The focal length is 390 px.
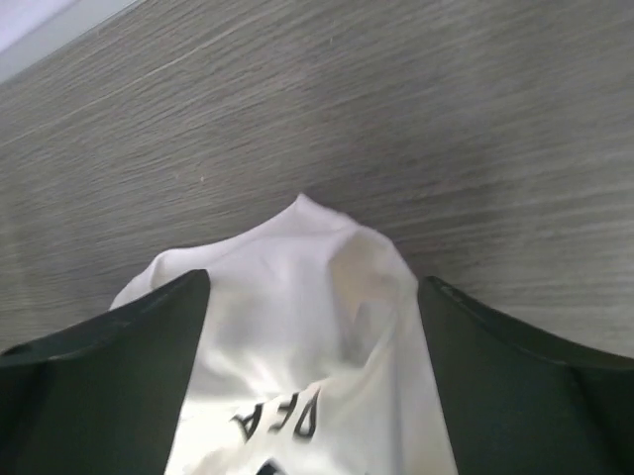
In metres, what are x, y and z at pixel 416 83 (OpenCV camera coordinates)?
(0.043, -0.067, 0.169)

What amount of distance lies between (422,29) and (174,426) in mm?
177

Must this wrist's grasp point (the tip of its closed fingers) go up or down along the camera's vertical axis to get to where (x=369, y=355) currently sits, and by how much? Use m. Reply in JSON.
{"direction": "down", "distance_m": 0.030}

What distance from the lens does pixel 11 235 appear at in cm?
33.8

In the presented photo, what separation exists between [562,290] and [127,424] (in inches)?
6.29

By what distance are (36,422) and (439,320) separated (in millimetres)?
105

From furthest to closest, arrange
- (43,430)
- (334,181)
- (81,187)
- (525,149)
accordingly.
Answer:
(81,187) > (334,181) > (525,149) > (43,430)

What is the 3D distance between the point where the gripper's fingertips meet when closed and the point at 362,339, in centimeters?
3.2

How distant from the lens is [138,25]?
0.768 ft

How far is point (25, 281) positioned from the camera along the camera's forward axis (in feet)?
1.117

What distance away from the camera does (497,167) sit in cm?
16.0

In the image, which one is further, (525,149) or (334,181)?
(334,181)

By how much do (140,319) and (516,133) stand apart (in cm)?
15.1

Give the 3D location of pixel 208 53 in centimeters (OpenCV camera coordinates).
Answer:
(-6.1, -10.2, 21.5)

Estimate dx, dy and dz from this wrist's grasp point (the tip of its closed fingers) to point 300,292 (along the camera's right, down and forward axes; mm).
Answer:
(-4, 5, 9)

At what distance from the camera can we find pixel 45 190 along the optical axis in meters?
0.305

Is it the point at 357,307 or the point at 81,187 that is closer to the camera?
the point at 357,307

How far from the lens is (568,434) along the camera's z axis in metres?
0.063

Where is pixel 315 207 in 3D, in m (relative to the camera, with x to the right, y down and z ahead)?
(-0.002, -0.015, 0.198)

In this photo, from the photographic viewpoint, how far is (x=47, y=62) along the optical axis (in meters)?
0.278

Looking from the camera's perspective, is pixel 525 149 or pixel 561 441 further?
pixel 525 149

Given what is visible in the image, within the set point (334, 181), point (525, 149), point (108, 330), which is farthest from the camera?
point (334, 181)

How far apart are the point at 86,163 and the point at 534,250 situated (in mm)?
288

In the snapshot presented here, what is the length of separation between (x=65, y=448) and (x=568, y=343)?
101 mm

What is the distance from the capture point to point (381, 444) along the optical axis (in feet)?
0.480

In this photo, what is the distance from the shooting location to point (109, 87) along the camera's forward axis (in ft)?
0.832

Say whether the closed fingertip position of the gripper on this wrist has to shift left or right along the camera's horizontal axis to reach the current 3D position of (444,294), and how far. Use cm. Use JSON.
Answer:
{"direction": "right", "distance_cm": 4.2}
